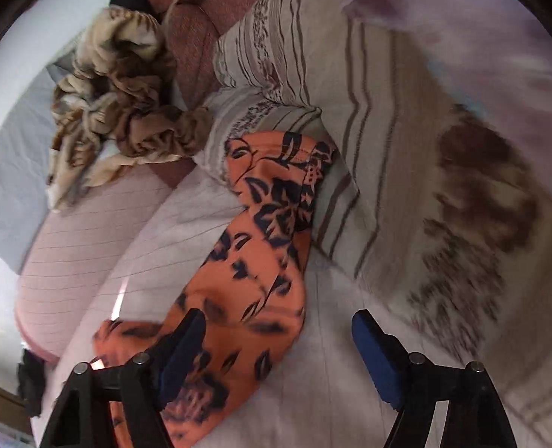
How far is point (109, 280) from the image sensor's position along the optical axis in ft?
1.282

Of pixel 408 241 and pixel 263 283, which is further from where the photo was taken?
pixel 263 283

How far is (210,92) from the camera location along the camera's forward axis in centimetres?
40.5

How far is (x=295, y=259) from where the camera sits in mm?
152

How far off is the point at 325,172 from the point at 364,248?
0.202 ft

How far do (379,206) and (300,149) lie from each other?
0.069 meters

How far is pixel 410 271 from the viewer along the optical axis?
0.384ft

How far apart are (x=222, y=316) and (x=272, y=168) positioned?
0.123 m

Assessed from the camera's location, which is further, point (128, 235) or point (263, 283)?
point (128, 235)

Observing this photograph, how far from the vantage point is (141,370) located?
0.057 m

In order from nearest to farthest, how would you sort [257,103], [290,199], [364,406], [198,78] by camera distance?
[364,406], [290,199], [257,103], [198,78]

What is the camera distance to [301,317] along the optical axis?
0.149 m

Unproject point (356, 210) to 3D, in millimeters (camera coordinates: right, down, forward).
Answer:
(55, -10, 150)

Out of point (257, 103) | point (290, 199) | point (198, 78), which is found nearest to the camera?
point (290, 199)

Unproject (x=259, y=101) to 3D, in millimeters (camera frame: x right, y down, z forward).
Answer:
(-22, -163, 275)

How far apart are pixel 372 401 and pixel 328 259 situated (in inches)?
4.59

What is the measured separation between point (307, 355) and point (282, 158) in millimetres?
142

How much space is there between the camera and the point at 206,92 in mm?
405

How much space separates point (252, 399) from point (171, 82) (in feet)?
1.685

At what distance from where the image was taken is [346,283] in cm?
16.6

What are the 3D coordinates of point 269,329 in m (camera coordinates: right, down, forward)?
(-0.005, 0.076, 0.153)

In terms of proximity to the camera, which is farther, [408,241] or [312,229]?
[312,229]

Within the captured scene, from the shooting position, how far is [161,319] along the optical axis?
23.0cm
